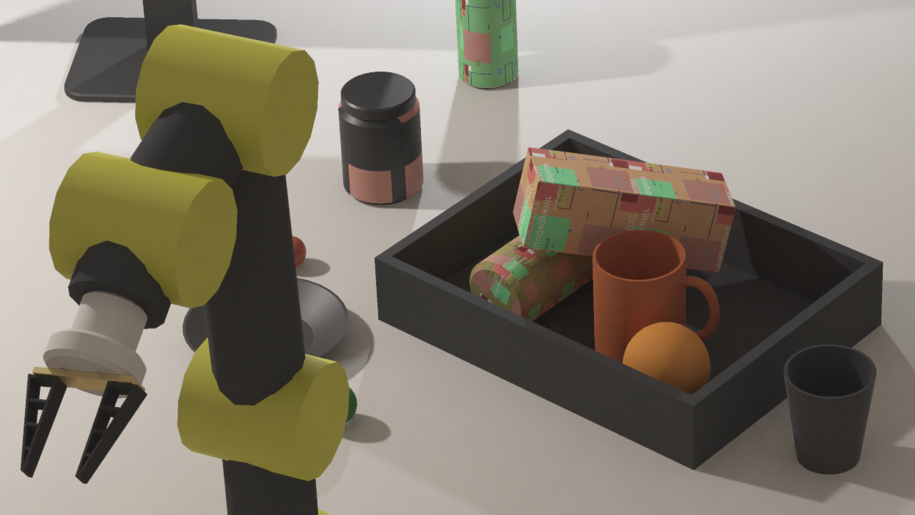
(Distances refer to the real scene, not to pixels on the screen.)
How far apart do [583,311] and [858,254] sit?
0.920 feet

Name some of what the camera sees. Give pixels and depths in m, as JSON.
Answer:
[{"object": "cup", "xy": [829, 405], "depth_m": 3.378}, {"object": "mug", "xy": [641, 288], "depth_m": 3.520}]

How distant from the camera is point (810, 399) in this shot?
3.379 metres

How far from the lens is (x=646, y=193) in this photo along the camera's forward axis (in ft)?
11.750

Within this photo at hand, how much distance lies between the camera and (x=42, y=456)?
3509mm

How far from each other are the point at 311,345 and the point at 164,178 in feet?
2.336

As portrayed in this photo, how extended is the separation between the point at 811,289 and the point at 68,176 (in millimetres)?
971

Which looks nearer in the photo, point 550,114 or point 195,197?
point 195,197

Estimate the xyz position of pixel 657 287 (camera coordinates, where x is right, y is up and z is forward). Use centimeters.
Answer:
(19.2, -2.9, 352.3)

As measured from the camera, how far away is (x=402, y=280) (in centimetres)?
361.8

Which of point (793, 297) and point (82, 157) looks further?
point (793, 297)

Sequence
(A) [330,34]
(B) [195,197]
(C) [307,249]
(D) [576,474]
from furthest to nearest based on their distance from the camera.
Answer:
(A) [330,34], (C) [307,249], (D) [576,474], (B) [195,197]

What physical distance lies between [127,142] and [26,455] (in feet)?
3.594

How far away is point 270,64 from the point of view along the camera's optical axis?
2.982 meters

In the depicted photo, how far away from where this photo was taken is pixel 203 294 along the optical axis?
2.974 metres

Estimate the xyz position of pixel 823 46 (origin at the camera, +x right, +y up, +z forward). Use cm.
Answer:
(40.6, 23.4, 407.6)

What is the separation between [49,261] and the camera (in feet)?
12.417

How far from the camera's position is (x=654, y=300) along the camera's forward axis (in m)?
3.530
